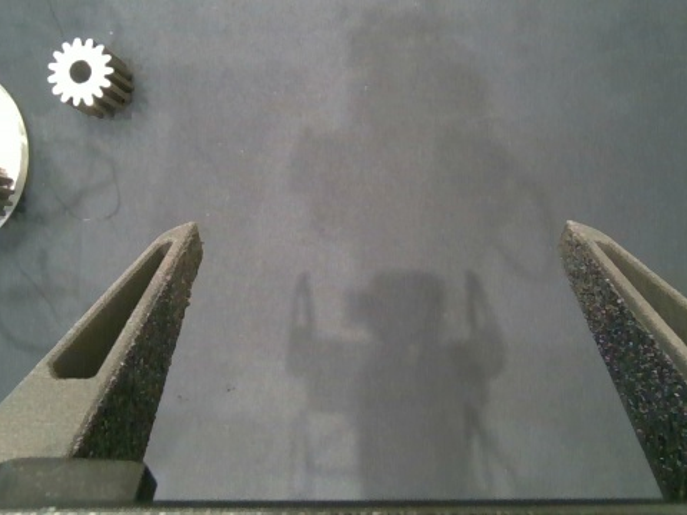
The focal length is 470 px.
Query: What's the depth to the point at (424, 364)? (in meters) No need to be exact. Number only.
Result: 0.29
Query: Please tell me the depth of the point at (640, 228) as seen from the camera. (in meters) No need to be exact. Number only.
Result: 0.28
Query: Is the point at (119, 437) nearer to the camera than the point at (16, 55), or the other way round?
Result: point at (119, 437)
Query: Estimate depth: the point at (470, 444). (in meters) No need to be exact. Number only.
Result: 0.28
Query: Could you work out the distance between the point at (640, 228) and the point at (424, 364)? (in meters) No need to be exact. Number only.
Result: 0.15
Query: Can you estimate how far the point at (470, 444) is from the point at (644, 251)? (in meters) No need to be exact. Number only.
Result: 0.16
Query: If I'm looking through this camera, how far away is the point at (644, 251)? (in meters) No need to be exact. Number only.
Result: 0.28
